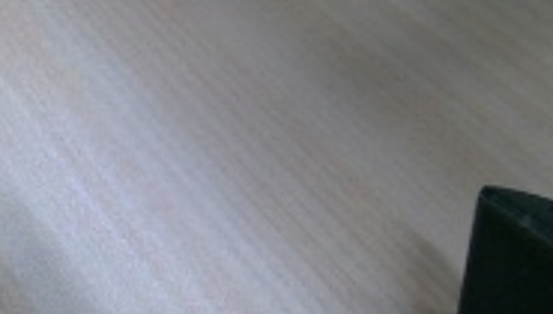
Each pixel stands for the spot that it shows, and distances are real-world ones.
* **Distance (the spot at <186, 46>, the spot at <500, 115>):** 6.0 centimetres
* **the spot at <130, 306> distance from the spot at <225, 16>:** 6.4 centimetres
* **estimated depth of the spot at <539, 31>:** 14.3 centimetres
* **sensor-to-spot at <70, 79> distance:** 12.1 centimetres
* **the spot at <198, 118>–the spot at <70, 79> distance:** 2.6 centimetres
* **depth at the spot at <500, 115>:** 13.1 centimetres
